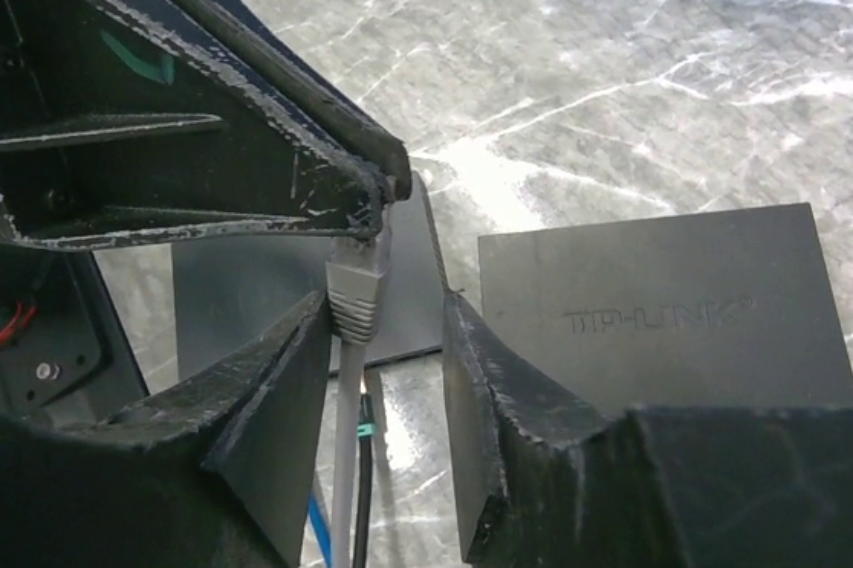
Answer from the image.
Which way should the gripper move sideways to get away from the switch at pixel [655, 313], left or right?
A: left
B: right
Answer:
A
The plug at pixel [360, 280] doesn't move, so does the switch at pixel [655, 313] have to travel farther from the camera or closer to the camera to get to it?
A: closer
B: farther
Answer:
A
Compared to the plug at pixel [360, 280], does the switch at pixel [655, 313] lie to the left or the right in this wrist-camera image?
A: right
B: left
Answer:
A
